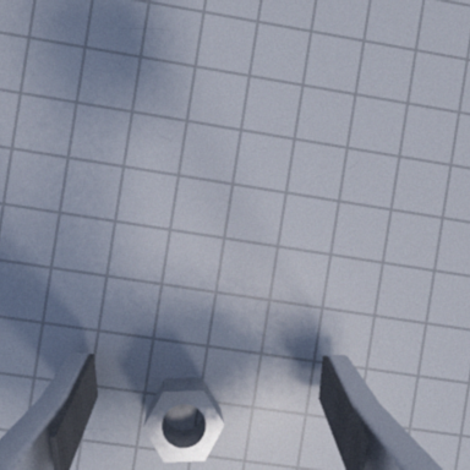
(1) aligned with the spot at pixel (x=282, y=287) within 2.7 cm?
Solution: nope
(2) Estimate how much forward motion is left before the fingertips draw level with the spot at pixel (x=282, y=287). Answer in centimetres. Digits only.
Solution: 1.7
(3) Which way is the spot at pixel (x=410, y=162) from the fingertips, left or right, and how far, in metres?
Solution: right 0.082
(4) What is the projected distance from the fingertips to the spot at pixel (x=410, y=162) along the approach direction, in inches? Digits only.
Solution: 1.4
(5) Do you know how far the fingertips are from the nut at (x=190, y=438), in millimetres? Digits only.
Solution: 24
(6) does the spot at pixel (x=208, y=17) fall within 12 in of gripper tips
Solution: yep
